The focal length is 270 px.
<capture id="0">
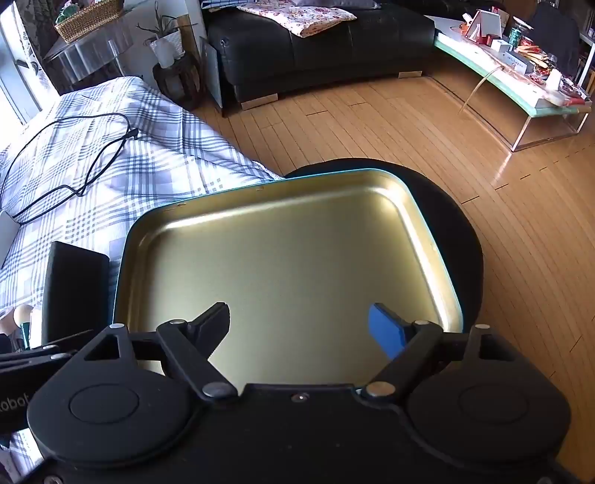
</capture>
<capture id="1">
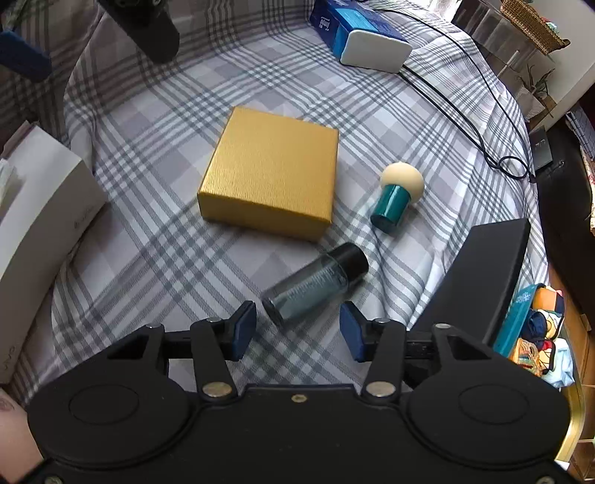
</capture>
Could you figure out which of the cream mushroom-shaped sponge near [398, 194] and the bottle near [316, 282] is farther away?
the cream mushroom-shaped sponge
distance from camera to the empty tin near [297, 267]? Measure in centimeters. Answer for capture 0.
approx. 26.1 cm
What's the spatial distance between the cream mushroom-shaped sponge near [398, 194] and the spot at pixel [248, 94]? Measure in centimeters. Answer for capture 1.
approx. 17.8 cm
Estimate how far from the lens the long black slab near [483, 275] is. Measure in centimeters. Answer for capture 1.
approx. 17.6 cm
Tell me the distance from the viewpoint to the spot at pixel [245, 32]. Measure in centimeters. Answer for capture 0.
approx. 75.7 cm
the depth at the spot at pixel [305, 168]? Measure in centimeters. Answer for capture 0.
approx. 45.4 cm
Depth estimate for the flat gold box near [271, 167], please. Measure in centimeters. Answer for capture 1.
approx. 17.7 cm
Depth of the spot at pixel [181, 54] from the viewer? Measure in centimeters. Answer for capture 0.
approx. 88.5 cm
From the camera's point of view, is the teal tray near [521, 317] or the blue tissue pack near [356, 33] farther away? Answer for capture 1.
the blue tissue pack
